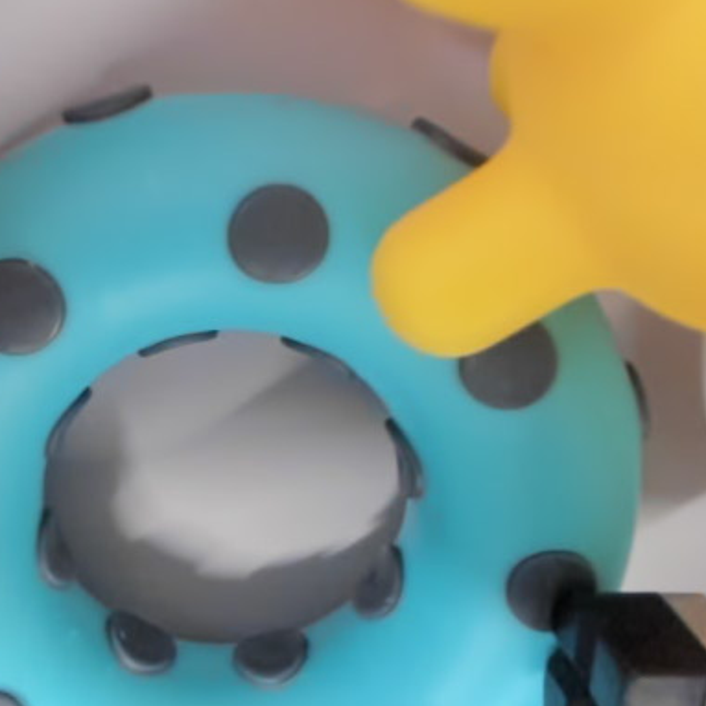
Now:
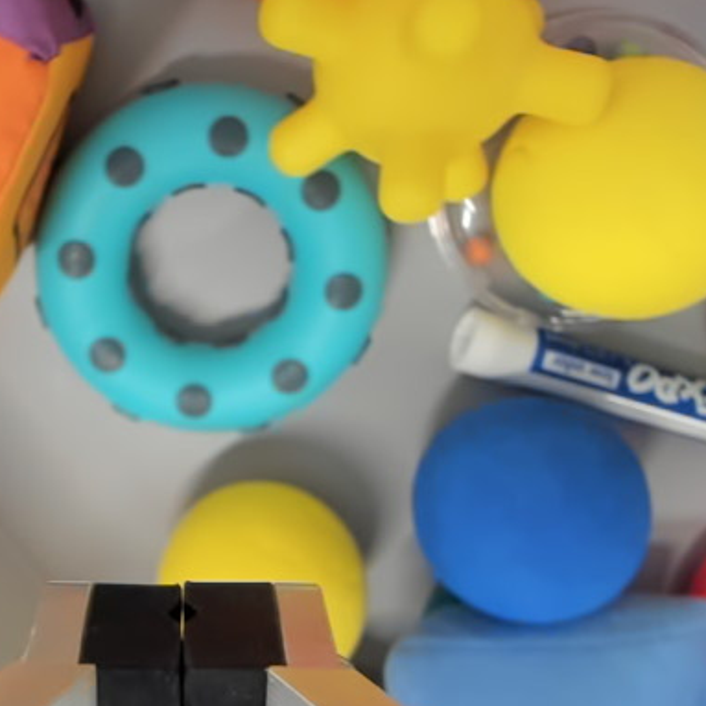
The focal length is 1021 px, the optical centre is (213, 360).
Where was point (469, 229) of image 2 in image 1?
out of view
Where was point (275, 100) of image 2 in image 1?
[397, 143]
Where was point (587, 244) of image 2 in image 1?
out of view
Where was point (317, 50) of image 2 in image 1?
out of view
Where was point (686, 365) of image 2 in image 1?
out of view
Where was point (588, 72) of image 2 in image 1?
out of view
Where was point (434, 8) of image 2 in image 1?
out of view
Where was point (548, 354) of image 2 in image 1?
out of view
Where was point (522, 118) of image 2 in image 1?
out of view
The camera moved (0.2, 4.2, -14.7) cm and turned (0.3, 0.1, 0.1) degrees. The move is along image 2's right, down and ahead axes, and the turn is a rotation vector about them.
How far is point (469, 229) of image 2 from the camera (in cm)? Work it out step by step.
Match in image 1: out of view, so can't triangulate
Estimated depth ≈ 26.7 cm
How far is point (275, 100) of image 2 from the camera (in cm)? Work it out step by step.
Match in image 1: (397, 143)
Lens distortion: small
With the camera's turn undone = (397, 143) rotated by (-0.3, -0.1, -0.1) degrees = (395, 148)
Parallax in x = 395 − 275 = 120 px
Pixels from centre = 395 − 213 = 182 px
Depth = (focal length × move right − pixels from centre × move ahead) ÷ parallax = (1021 × 0.2 − 182 × (-14.7)) ÷ 120 = (204.2 − (-2675.4)) ÷ 120 = 2879.6 ÷ 120 = 24.0 cm
